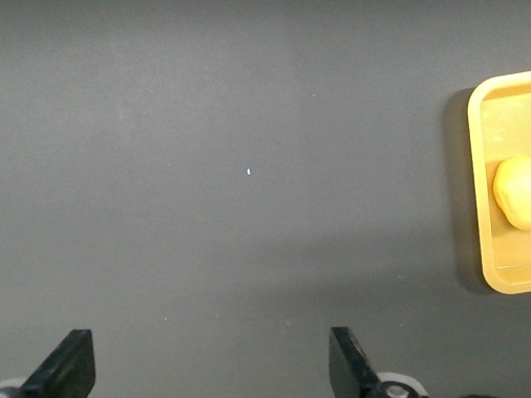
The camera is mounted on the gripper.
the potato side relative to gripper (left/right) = right
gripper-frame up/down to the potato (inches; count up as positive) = 1.9
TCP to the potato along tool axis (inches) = 11.1
